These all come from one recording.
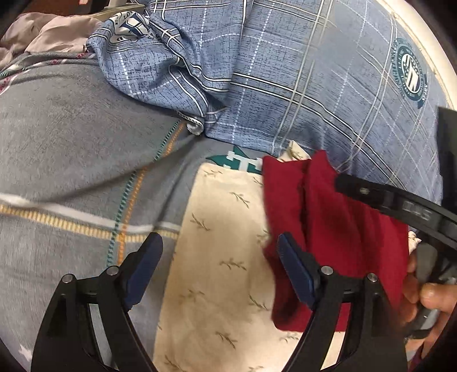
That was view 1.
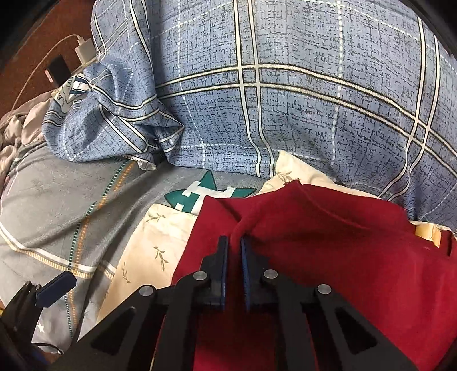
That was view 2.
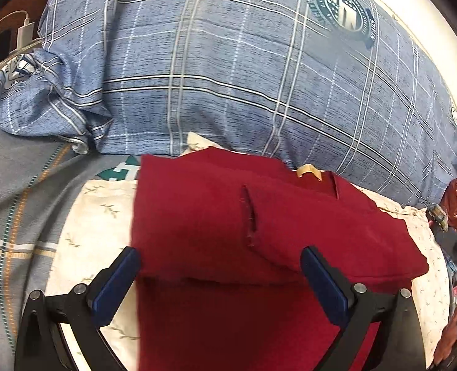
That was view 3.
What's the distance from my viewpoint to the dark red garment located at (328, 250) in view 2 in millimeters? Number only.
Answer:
105
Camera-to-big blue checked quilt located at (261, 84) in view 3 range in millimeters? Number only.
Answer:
226
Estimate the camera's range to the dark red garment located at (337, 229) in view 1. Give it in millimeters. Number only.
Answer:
171
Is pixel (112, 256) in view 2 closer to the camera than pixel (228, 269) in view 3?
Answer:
no
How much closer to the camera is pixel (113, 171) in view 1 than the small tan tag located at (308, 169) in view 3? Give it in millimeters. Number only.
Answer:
139
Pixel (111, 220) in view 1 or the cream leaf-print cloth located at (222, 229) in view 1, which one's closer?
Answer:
pixel (111, 220) in view 1
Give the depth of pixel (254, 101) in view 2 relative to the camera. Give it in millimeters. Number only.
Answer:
129
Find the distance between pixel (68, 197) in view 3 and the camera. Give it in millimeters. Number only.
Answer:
174
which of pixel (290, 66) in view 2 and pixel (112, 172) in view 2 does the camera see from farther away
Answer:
pixel (112, 172) in view 2
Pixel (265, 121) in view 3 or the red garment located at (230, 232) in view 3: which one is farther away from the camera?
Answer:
pixel (265, 121) in view 3
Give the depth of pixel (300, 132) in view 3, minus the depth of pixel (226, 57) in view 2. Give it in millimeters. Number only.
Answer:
148
